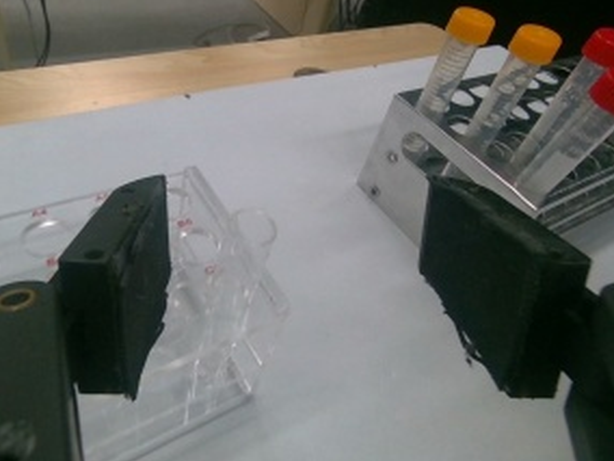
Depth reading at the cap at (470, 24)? Estimated at 9 in.
